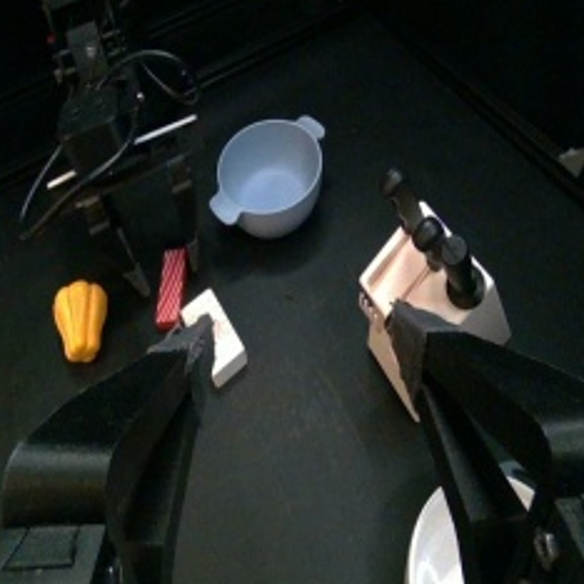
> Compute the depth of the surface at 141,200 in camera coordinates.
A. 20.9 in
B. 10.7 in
A
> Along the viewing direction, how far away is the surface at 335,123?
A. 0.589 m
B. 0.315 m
A
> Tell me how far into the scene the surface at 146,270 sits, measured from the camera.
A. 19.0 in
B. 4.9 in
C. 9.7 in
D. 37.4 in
A
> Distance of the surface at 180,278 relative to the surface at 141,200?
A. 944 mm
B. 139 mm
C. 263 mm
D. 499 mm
B
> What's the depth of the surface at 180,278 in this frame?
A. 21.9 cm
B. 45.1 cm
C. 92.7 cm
B
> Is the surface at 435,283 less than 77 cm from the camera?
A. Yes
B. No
A
